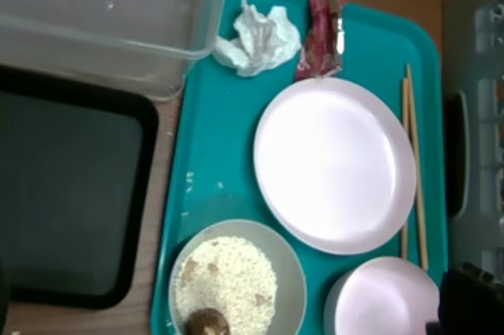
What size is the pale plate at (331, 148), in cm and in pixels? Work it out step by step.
True size ≈ 18.7 cm
Edge pixels: (335, 78), (335, 253)
Size in pixels = 253 − 78 = 175 px
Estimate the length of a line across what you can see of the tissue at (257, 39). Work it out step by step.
True size ≈ 7.3 cm
Edge pixels: (233, 24), (290, 59)
Size in pixels = √((290 − 233)² + (59 − 24)²) = 67 px
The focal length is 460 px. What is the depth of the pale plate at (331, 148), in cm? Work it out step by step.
Depth = focal length × true size / size in pixels = 460 × 18.7 / 175 = 49.2 cm
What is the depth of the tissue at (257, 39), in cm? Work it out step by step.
Depth = focal length × true size / size in pixels = 460 × 7.3 / 67 = 50.1 cm
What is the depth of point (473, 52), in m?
0.53
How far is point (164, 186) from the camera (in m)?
0.43
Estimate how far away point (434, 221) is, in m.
0.50
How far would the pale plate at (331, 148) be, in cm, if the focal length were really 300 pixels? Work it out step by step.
Depth = focal length × true size / size in pixels = 300 × 18.7 / 175 = 32.1 cm
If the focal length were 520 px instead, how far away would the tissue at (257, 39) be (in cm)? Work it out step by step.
Depth = focal length × true size / size in pixels = 520 × 7.3 / 67 = 56.7 cm
